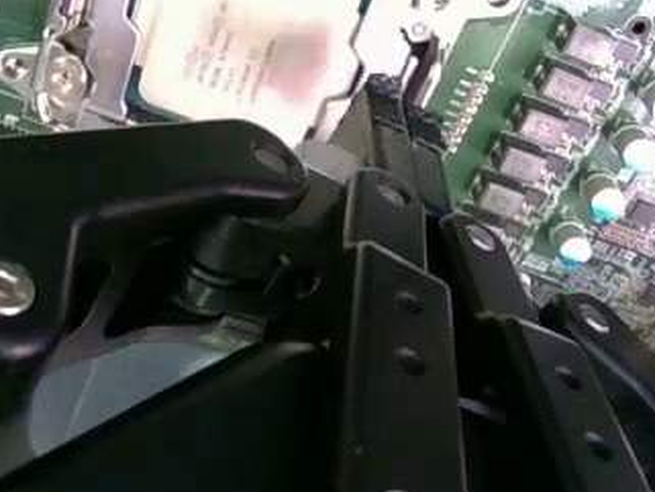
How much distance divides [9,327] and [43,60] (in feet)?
0.402

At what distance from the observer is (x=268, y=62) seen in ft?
0.562

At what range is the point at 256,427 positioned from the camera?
7.7 centimetres

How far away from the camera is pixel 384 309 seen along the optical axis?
0.290ft

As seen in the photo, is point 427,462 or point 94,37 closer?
point 427,462

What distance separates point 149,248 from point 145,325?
11mm

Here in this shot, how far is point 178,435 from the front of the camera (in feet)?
0.237

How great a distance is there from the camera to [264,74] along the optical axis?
0.567 ft

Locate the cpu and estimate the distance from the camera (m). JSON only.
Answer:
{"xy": [247, 35], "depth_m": 0.168}

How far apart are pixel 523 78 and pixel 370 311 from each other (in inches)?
4.39

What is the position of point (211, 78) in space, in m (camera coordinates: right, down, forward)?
(-0.025, -0.036, 0.174)

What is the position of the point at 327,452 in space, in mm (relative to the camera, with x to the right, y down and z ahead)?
(0, 18, 71)

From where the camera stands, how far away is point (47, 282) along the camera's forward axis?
0.075m

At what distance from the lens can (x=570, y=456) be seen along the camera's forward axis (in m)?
0.080

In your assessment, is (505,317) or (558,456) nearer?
(558,456)

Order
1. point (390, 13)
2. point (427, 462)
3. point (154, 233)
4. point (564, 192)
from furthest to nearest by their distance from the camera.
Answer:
point (564, 192) → point (390, 13) → point (154, 233) → point (427, 462)

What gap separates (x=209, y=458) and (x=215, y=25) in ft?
0.381

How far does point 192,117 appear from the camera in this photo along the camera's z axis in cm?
18.0
